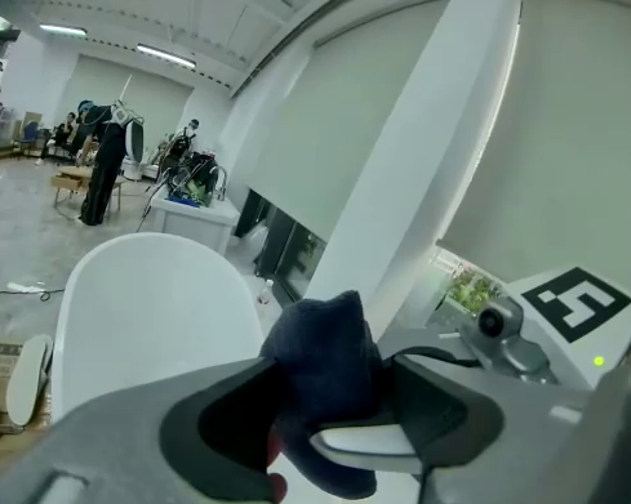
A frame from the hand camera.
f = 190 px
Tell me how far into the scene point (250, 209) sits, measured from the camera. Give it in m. 1.834
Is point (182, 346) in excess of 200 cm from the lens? No.
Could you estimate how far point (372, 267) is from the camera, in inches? 16.6
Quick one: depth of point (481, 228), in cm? 37.5
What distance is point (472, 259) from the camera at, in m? 0.381
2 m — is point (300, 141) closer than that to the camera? Yes.
